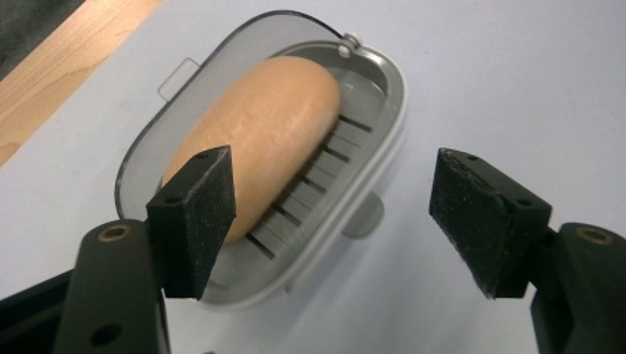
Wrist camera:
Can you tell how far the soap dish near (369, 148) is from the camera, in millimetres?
145
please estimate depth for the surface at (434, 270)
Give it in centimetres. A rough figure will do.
17
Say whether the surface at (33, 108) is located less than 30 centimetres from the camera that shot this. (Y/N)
Y
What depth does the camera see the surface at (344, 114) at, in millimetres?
161
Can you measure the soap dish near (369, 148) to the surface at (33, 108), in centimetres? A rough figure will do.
22
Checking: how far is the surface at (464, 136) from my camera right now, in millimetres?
183
